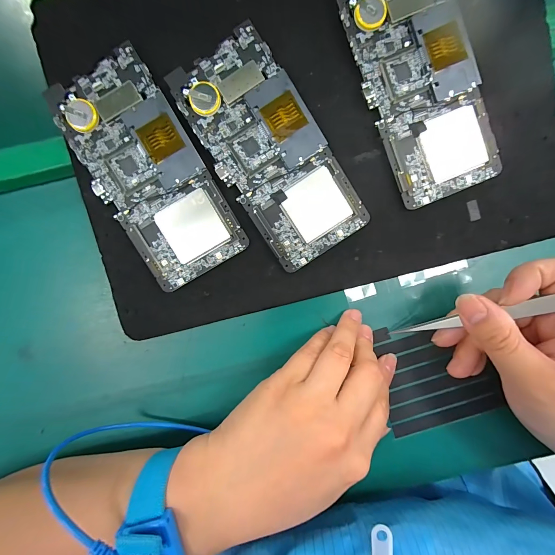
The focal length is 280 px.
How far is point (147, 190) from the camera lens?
0.197 meters

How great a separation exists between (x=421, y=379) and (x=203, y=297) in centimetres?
17.8

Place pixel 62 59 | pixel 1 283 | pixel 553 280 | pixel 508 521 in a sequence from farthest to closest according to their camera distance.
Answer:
pixel 1 283 > pixel 62 59 > pixel 508 521 > pixel 553 280

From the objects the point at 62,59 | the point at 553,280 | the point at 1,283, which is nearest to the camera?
the point at 553,280

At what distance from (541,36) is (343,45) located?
14.2 cm

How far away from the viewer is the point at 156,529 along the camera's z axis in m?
0.133

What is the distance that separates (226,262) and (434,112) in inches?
7.09

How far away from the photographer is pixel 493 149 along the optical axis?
0.646 ft

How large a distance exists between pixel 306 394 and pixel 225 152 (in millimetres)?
167

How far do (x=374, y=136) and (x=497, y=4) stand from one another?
0.120 m

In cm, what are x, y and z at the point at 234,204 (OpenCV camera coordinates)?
(-3.1, -5.3, 20.0)

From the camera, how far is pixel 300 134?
190 millimetres

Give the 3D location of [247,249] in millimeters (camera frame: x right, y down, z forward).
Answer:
(-22, -21, 206)

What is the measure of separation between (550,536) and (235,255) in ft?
0.876

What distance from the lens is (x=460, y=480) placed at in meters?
0.255

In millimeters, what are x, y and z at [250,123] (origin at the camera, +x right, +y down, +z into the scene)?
(-18, -107, 193)

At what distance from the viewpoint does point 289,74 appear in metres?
0.187

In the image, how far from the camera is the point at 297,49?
0.188m

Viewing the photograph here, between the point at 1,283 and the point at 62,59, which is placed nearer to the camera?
the point at 62,59

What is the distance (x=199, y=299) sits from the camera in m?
0.210

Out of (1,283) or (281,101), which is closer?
(281,101)

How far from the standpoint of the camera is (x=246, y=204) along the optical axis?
0.199 metres
